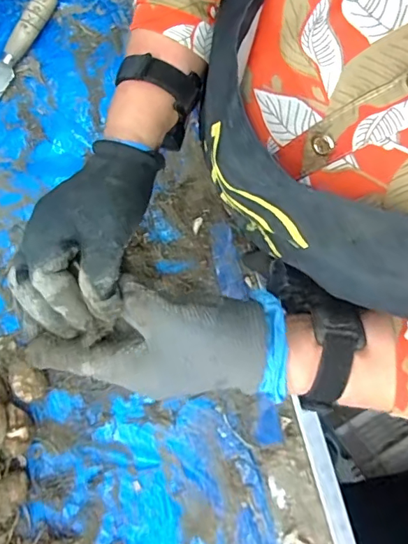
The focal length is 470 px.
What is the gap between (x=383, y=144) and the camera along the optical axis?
0.227 m

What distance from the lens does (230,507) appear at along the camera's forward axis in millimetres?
539

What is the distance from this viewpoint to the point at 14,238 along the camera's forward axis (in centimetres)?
50.1

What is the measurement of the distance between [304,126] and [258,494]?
1.313 ft

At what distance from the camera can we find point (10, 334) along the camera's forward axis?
0.510m

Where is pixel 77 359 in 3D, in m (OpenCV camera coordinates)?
(-0.086, 0.050, 0.336)

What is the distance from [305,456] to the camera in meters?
0.541

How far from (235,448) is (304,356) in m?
0.219

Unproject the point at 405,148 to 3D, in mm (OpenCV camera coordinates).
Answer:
(93, -61, 221)

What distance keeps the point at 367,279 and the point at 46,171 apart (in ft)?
1.179

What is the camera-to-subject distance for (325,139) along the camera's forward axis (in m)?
0.246

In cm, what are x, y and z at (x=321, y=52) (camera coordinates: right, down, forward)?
(5.9, -11.1, 22.0)

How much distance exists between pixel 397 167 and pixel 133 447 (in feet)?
1.319

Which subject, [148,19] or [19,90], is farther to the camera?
[19,90]

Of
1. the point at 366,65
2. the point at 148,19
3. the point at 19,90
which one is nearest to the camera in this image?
the point at 366,65

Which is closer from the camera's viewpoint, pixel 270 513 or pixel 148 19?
pixel 148 19

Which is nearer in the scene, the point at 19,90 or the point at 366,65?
the point at 366,65

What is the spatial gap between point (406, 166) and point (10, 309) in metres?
0.421

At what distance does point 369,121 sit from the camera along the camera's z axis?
225 millimetres

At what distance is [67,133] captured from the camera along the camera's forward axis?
19.46 inches

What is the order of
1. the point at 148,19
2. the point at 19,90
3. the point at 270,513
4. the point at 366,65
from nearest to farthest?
1. the point at 366,65
2. the point at 148,19
3. the point at 19,90
4. the point at 270,513

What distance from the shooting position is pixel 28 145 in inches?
19.35

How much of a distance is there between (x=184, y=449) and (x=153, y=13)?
41.5 cm
